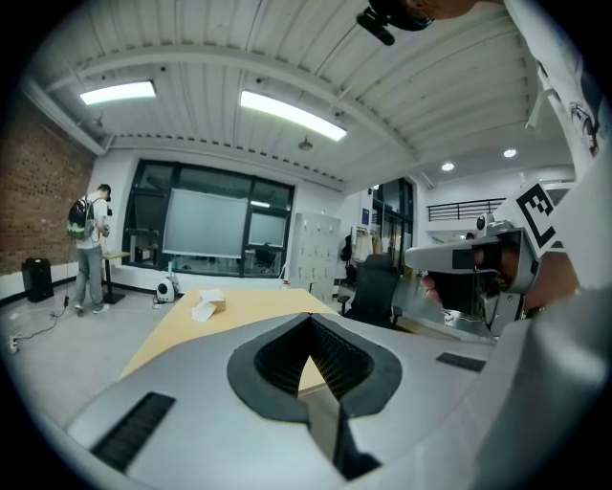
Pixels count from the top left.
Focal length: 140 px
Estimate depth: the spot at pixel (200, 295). 0.66 meters
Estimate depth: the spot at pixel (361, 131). 1.62 meters
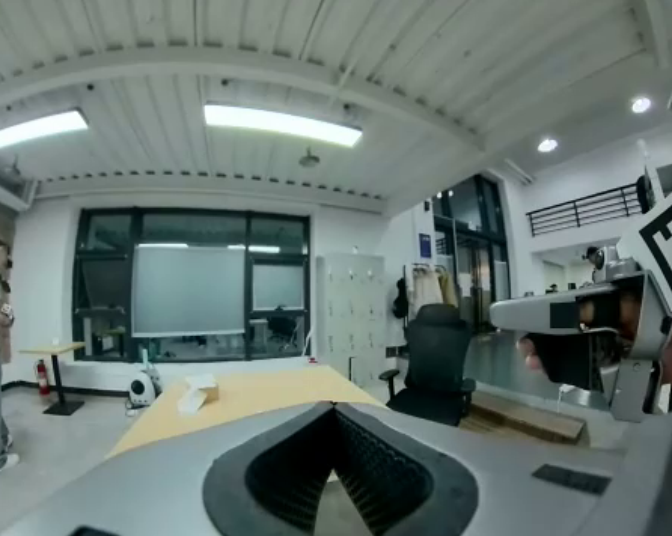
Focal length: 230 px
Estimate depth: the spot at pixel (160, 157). 2.05 meters
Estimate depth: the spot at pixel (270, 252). 3.22 meters
